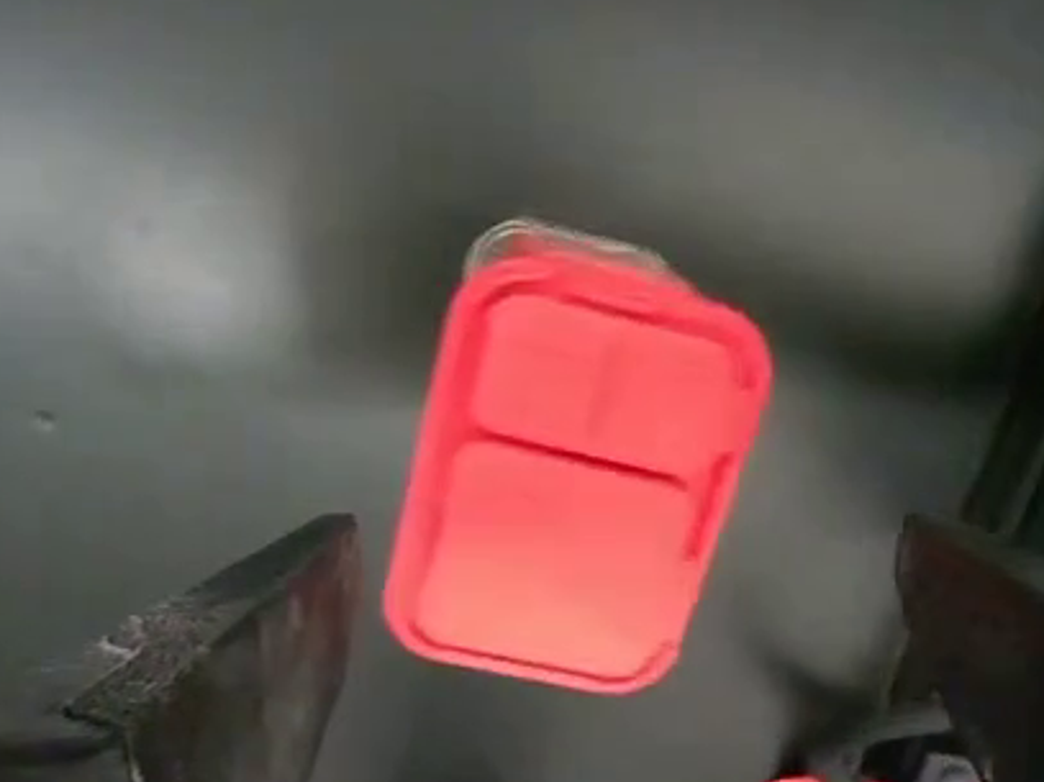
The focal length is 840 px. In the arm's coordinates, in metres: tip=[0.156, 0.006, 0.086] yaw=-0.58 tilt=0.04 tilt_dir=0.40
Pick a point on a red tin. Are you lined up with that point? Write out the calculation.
Red tin: at (575, 467)
Spot straight below the gripper: (638, 509)
Error right in the image ≈ -0.009 m
Error up in the image ≈ 0.006 m
Image right, in the arm's axes = (cos(yaw), sin(yaw)) = (cos(-0.58), sin(-0.58)) = (0.836, -0.548)
Image up, in the arm's axes = (-sin(yaw), cos(yaw)) = (0.548, 0.836)
Move = error right × image right + error up × image up = -0.009 × (0.836, -0.548) + 0.006 × (0.548, 0.836) = (-0.004, 0.010) m
New position = tip + move = (0.156, 0.006) + (-0.004, 0.010) = (0.152, 0.016) m
Length of the move = √((-0.004)² + 0.010²) = 0.011 m
Lined up (within 0.02 m)? 0.011 < 0.02, so yes
